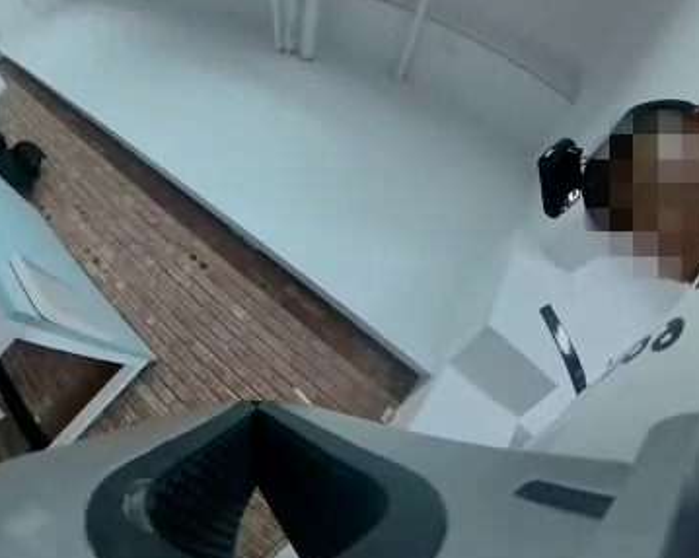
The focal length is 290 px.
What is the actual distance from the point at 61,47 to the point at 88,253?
263.3cm

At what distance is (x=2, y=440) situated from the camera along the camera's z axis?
0.595m

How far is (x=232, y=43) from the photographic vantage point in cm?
179.0

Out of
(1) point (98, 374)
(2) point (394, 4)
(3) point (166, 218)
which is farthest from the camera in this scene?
(2) point (394, 4)

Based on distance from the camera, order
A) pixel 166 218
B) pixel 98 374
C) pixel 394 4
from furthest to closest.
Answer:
pixel 394 4 > pixel 166 218 > pixel 98 374

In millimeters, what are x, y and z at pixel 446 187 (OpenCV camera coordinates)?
(547, -487, 1626)

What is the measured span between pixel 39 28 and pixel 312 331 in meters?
4.851

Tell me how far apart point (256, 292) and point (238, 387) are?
43.6cm

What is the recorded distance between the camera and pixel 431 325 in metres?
1.310

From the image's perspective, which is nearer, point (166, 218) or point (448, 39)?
point (166, 218)

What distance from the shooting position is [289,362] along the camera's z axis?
4.068 feet

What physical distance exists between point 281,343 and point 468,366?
76.8 cm

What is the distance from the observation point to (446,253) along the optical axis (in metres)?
1.463

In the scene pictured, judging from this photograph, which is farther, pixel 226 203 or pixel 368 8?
pixel 368 8

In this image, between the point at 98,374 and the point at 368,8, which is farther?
the point at 368,8

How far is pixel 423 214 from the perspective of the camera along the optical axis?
1515 millimetres

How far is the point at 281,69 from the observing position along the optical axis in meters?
1.749

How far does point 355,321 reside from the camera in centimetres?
128.1

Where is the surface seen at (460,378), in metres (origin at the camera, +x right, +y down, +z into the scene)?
(0.448, 0.387, 1.184)

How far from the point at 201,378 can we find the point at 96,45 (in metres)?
3.080

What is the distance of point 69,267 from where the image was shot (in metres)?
0.870

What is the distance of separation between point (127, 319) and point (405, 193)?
59.71 inches

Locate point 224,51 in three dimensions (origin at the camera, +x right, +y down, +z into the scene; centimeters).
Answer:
(-82.8, -175.2, 173.4)
